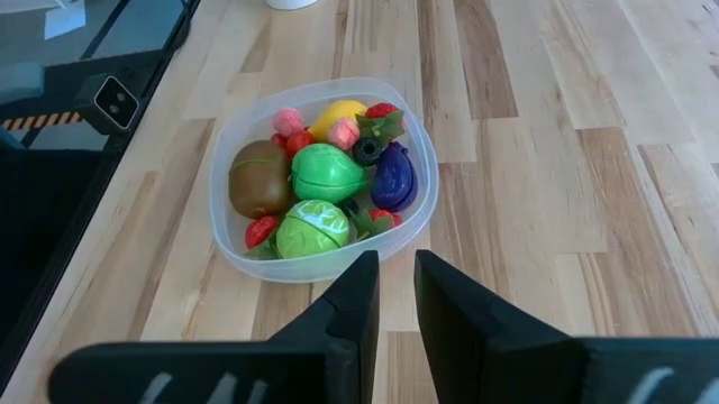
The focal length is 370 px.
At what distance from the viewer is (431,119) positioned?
1.151ft

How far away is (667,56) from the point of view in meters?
0.35

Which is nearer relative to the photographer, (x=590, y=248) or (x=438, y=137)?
(x=590, y=248)

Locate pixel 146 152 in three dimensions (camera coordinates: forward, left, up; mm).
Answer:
(380, 230, 55)

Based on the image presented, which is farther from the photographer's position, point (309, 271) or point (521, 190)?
point (521, 190)

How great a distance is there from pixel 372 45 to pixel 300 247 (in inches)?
11.00

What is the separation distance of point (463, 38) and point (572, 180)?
209 mm

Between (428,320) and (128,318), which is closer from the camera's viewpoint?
(428,320)

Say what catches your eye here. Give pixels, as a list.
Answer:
- clear round tupperware (224, 242)

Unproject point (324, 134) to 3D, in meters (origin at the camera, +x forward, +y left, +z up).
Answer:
(0.300, 0.035, 0.058)

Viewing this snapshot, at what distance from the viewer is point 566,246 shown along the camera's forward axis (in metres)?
0.27

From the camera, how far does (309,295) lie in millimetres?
275

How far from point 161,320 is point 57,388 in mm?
284

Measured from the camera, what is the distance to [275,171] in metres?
0.29

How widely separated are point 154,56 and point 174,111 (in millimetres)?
114

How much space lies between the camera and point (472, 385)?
64 millimetres

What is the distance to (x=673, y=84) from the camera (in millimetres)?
333

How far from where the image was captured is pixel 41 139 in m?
0.43
